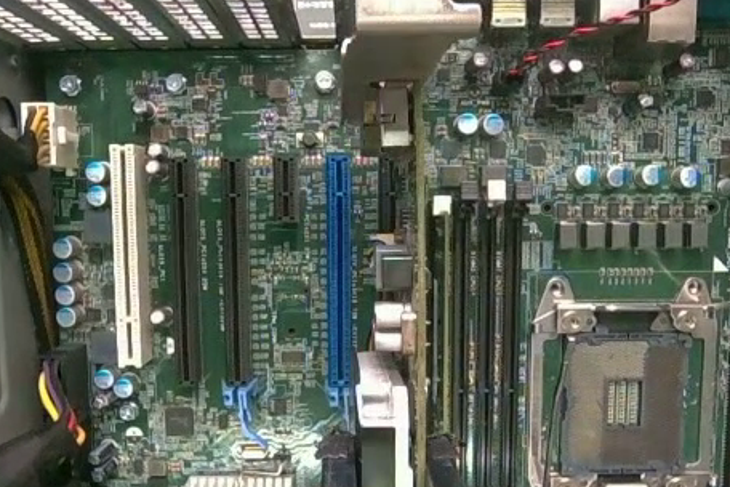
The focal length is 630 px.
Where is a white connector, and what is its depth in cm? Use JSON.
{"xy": [124, 157], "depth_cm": 23.8}
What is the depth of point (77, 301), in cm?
25.1
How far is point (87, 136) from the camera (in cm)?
24.8
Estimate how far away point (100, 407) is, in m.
0.248
